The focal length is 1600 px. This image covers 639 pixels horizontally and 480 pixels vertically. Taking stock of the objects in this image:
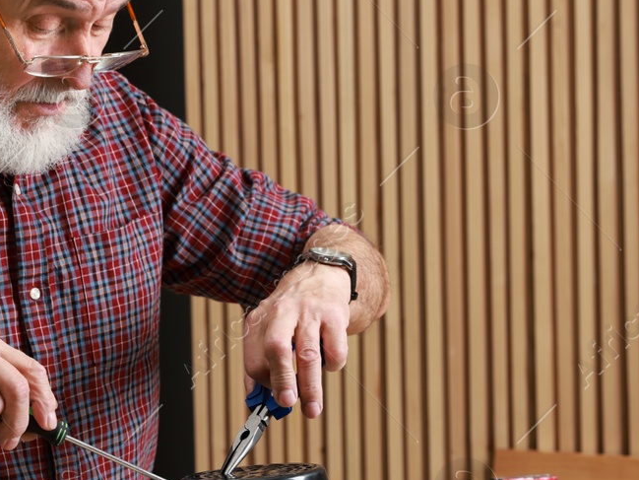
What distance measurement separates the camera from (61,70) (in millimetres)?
2003

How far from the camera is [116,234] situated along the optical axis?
7.38 ft

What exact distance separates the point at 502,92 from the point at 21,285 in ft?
5.57

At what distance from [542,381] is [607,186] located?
17.7 inches

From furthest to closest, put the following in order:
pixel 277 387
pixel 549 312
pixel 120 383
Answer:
pixel 549 312, pixel 120 383, pixel 277 387

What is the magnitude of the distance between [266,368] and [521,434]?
5.82 ft

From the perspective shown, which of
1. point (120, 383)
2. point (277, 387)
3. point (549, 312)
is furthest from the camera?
point (549, 312)

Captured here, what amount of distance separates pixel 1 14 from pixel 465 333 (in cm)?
187

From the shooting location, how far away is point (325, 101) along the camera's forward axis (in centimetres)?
381

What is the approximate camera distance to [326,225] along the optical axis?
2.45m

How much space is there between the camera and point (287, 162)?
3879mm

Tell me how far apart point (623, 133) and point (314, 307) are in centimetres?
160

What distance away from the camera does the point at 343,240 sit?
2.39m

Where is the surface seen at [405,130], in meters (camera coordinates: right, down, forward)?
(0.20, -0.25, 3.69)

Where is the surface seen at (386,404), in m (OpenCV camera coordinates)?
(0.16, 0.39, 3.75)

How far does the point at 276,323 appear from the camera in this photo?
189 cm

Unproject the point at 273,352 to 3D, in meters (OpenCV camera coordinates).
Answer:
(-0.05, 0.13, 1.87)

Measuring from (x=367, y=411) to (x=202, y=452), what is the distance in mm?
533

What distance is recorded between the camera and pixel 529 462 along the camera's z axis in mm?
3517

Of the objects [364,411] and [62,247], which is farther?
[364,411]

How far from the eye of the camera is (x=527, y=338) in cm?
356

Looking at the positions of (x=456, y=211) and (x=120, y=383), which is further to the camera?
(x=456, y=211)

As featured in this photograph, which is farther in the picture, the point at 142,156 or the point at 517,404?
the point at 517,404
